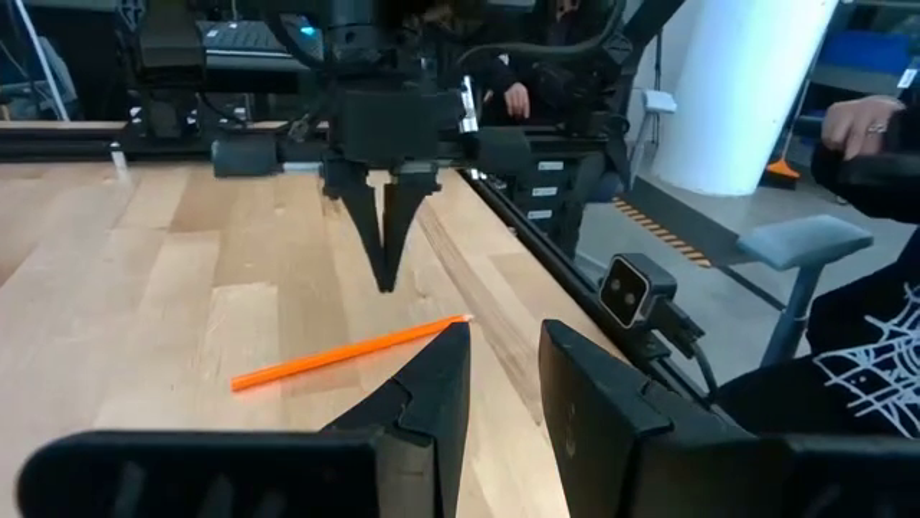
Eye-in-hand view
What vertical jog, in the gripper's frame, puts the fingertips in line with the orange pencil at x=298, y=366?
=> Down 10.7 centimetres.
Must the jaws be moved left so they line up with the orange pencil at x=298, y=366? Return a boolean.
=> true
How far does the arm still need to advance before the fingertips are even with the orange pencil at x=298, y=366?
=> Roughly 15.9 centimetres.
